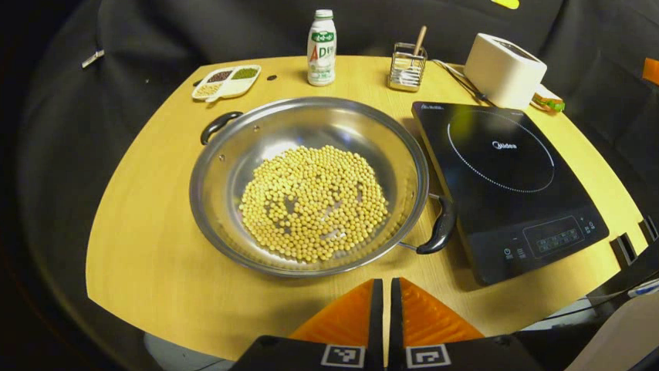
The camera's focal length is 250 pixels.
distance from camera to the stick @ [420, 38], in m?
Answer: approximately 0.470 m
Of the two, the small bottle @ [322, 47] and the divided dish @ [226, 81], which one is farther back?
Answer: the divided dish
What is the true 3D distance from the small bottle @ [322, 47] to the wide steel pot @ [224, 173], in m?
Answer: approximately 0.355 m
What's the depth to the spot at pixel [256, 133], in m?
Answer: approximately 0.341 m
